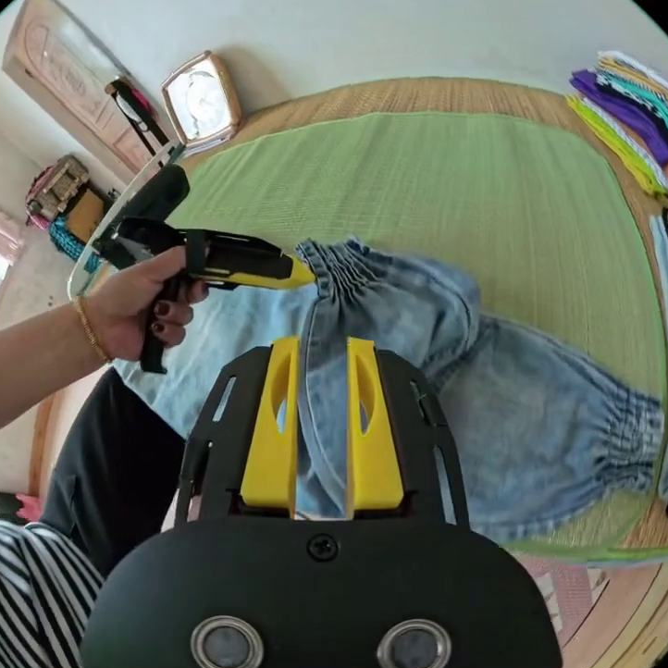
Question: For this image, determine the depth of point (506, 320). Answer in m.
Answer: 0.246

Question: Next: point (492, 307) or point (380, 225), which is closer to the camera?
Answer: point (492, 307)

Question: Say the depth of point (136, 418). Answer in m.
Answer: 0.342

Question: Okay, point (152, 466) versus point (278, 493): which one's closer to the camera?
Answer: point (278, 493)

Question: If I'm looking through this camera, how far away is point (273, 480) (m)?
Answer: 0.061

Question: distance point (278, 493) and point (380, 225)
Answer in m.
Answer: 0.373

